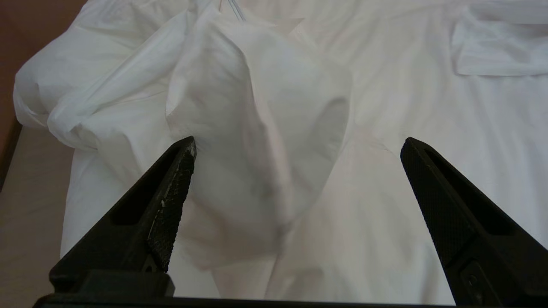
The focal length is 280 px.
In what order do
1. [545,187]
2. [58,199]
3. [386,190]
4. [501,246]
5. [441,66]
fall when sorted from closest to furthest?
1. [501,246]
2. [386,190]
3. [545,187]
4. [441,66]
5. [58,199]

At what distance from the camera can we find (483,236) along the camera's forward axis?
0.074m

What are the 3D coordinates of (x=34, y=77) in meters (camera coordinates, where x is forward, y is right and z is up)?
(0.431, -0.376, 0.128)

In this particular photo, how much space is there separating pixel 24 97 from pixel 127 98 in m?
0.254

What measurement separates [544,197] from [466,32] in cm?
33.1

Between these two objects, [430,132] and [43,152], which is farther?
[43,152]

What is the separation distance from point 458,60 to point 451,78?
5.1cm

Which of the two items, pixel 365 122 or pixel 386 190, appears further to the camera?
pixel 365 122

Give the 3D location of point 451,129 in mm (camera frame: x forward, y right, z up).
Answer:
(368, 238, 38)

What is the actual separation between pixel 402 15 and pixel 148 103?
0.548 metres

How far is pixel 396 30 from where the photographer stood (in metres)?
0.551

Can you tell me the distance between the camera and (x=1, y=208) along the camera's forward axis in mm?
1122

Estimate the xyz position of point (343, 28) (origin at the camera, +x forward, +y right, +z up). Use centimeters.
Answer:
(57.9, 14.6, 27.2)

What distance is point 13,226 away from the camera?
1.064 m

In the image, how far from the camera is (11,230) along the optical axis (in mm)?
1054

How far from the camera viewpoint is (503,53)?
44.9 centimetres

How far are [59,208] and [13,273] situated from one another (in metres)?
0.252

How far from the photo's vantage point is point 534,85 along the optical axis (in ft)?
1.331

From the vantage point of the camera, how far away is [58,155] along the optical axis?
129.5 cm

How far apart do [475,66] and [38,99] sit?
2.341ft

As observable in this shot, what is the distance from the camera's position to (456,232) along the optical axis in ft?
0.278

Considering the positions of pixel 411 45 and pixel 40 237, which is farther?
pixel 40 237

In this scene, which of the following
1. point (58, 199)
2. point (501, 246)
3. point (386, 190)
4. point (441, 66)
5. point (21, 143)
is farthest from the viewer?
point (21, 143)
